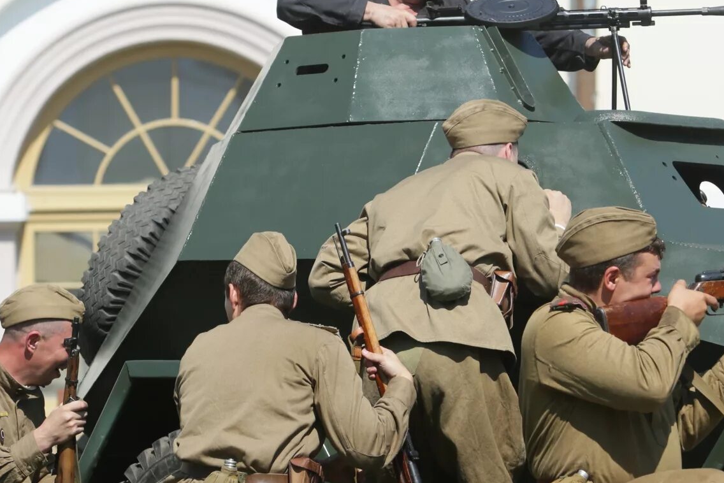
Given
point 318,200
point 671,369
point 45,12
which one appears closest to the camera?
point 671,369

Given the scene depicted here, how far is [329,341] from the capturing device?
1227 centimetres

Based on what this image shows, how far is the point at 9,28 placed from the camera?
86.7 feet

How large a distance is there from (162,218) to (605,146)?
201cm

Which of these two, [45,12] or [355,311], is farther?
[45,12]

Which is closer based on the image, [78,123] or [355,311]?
[355,311]

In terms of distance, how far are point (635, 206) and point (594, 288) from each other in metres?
1.64

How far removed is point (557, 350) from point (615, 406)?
0.26 m

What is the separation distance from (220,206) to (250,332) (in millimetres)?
2331

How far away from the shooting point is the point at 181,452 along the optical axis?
39.8 feet

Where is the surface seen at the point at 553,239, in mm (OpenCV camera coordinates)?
(610, -5, 13083)

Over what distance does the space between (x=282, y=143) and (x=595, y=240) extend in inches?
111

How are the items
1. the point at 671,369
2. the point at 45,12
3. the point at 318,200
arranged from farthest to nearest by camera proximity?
the point at 45,12, the point at 318,200, the point at 671,369

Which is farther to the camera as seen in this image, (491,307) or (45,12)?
(45,12)

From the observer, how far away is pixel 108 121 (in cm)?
2693

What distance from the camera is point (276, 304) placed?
12524 millimetres

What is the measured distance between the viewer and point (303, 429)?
40.0ft

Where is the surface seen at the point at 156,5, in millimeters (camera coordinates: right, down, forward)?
(-1317, -1513, 26339)

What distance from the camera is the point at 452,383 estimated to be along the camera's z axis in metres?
12.4

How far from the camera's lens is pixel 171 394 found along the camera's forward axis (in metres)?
14.4

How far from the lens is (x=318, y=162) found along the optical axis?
47.7 ft

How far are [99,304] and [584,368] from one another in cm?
397

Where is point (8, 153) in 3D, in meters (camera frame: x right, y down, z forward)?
(-2.26, -0.56, 26.25)
